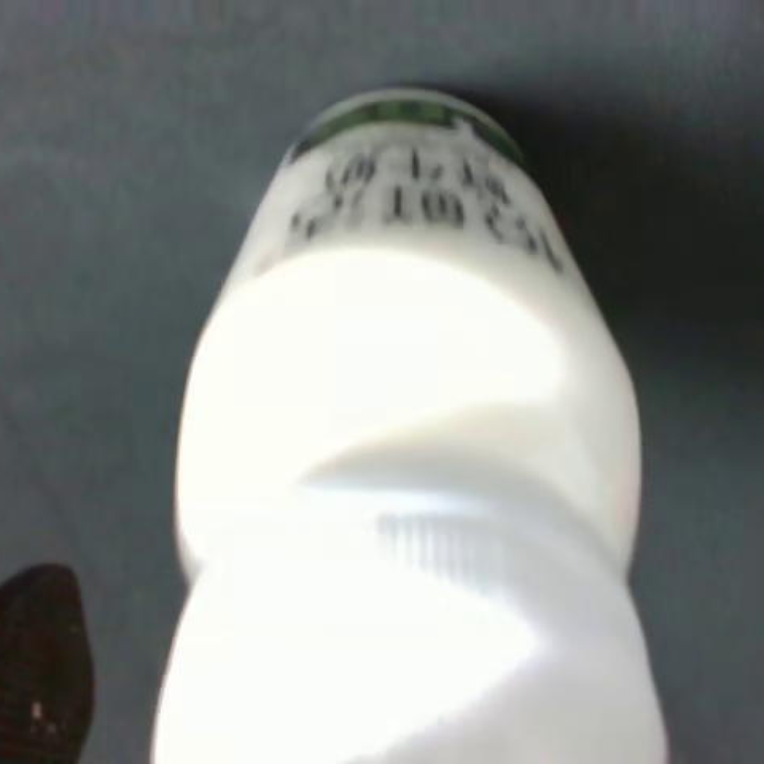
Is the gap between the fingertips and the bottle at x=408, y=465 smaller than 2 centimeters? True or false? false
